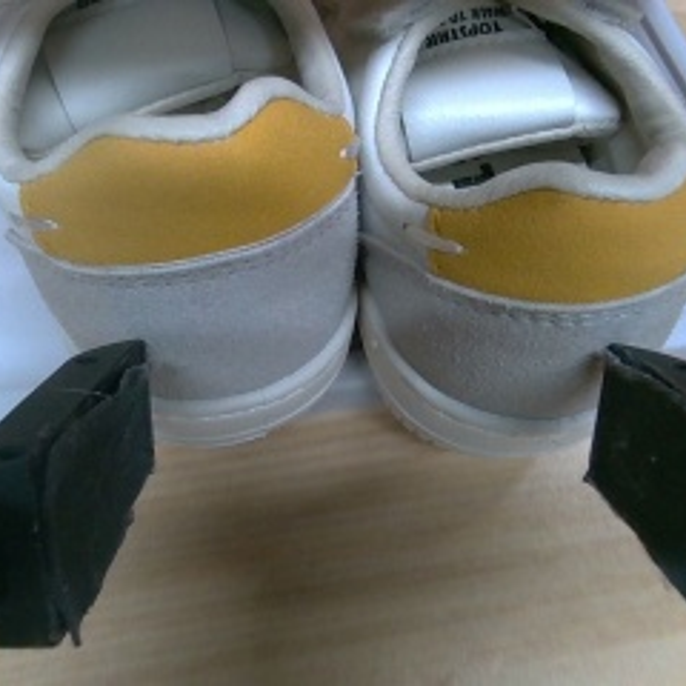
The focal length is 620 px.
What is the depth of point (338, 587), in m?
0.131
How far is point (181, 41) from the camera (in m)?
0.090
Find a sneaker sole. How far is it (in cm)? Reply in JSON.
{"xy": [215, 421], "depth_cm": 10.0}
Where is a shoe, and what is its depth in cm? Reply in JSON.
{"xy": [167, 150], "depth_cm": 6.9}
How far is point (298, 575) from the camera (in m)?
0.132
